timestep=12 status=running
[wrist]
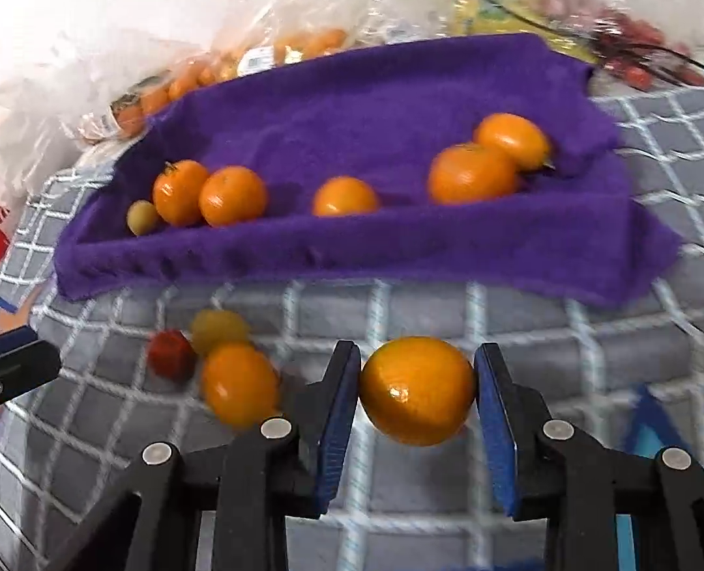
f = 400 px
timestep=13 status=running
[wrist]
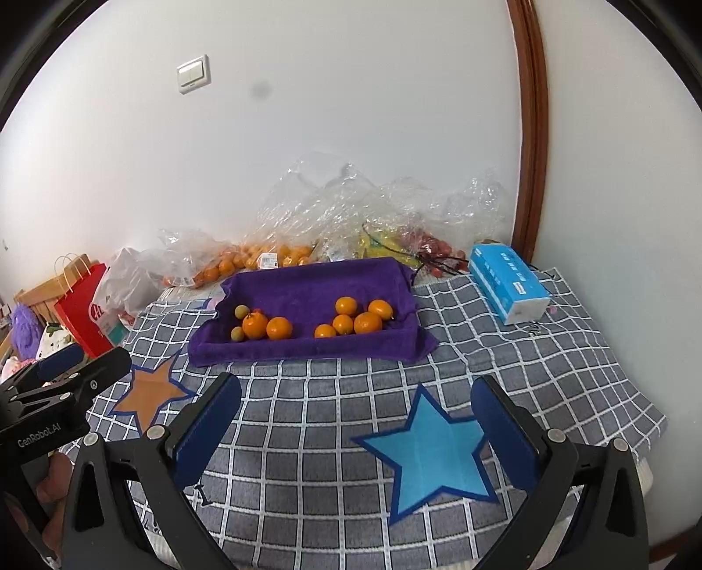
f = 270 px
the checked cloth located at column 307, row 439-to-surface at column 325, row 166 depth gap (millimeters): 276
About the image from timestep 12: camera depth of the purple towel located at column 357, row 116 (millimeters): 283
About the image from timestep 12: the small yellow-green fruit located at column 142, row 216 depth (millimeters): 251
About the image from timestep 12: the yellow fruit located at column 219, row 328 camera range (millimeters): 172
